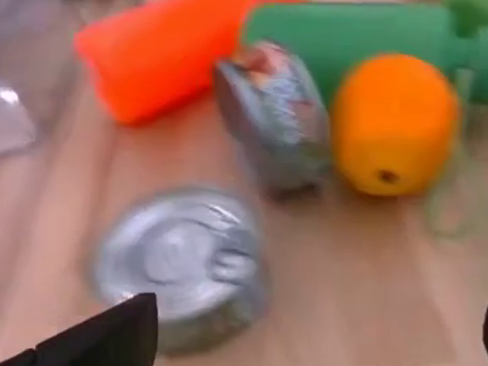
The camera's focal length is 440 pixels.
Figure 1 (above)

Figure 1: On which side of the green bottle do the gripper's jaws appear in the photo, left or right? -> left
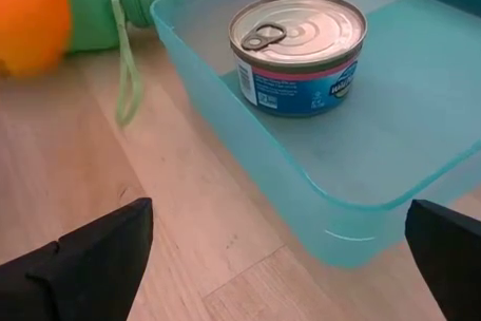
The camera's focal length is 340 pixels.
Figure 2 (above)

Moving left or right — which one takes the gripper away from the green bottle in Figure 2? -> right
